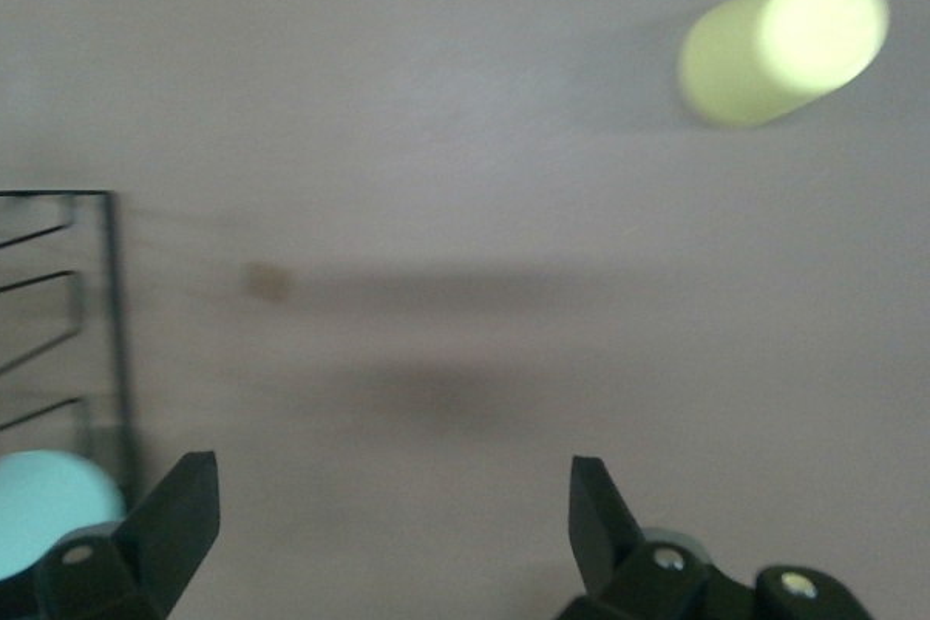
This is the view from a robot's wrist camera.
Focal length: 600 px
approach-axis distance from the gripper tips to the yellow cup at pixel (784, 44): 0.13 m
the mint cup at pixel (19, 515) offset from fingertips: left by 0.21 m / down by 0.10 m / forward by 0.15 m
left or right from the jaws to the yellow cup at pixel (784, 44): right
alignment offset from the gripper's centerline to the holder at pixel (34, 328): left by 0.27 m / down by 0.02 m
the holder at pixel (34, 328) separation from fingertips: 0.36 m
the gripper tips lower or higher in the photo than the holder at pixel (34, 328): lower
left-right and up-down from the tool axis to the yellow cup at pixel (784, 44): right by 0.17 m / up by 0.14 m
